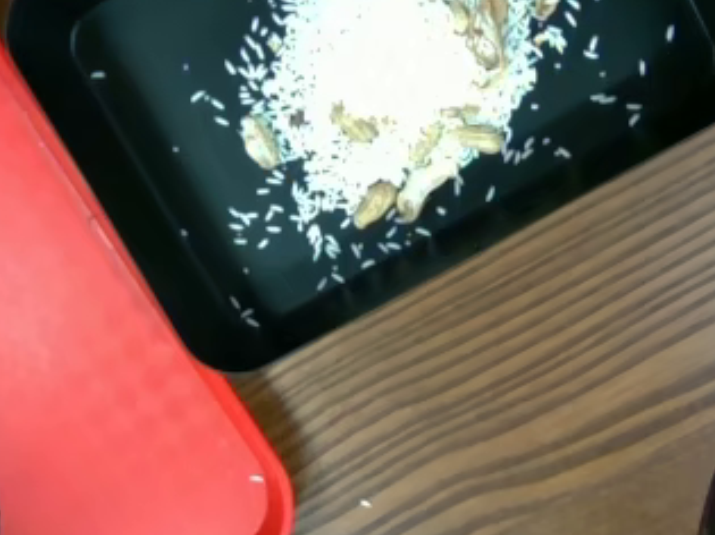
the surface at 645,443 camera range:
0.352 m
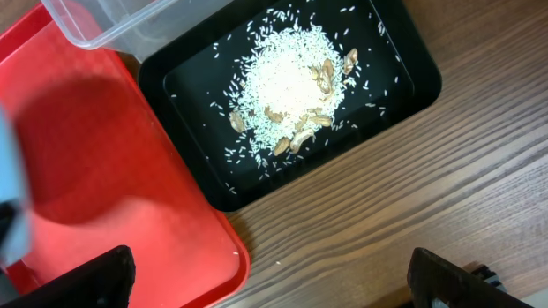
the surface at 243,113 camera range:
0.333 m
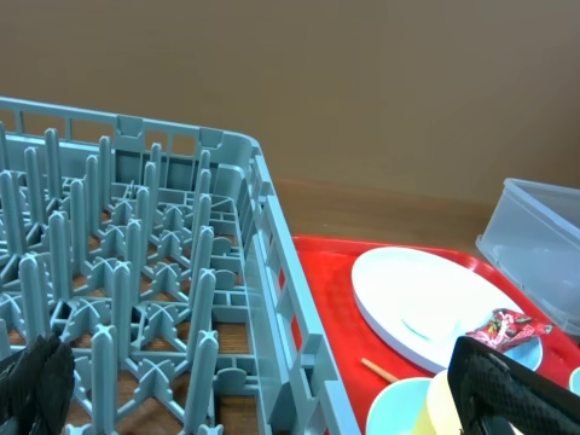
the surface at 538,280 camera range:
0.489 m
